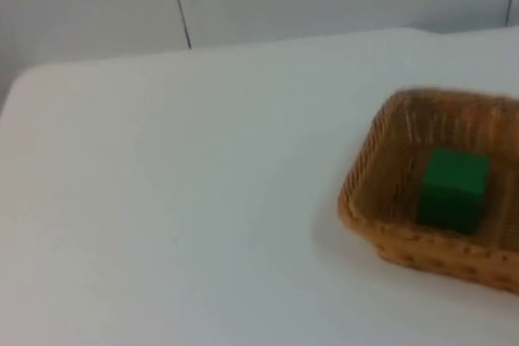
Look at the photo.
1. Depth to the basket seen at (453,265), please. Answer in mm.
Looks like 475 mm.
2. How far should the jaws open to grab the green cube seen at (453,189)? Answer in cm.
Roughly 4.7 cm.
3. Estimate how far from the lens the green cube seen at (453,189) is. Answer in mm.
That's 484 mm.
